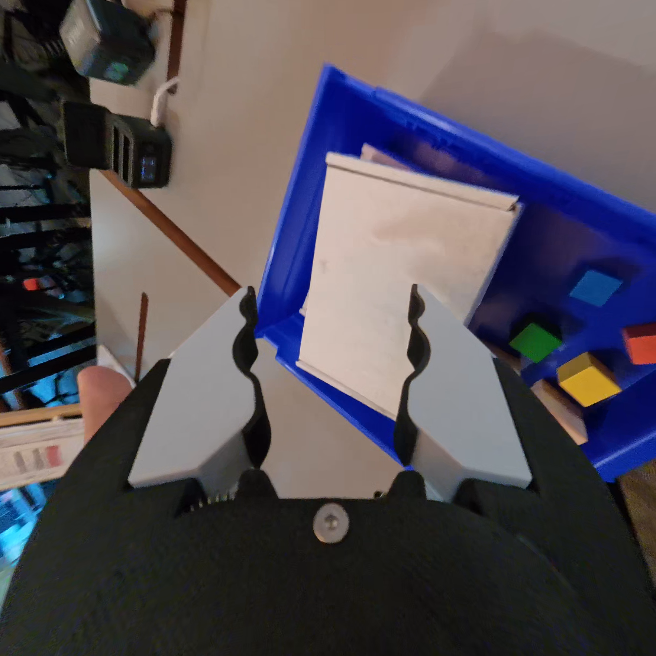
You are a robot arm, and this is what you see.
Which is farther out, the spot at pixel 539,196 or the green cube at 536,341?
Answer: The green cube at 536,341 is further away.
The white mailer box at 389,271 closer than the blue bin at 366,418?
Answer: Yes.
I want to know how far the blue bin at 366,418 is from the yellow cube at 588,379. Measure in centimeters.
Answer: 16.7 cm
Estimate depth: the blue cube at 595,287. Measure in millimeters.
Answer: 194 mm from the camera.
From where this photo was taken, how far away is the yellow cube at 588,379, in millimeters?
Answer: About 214 mm from the camera.
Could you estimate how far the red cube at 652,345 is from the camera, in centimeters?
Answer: Its depth is about 19.0 cm.
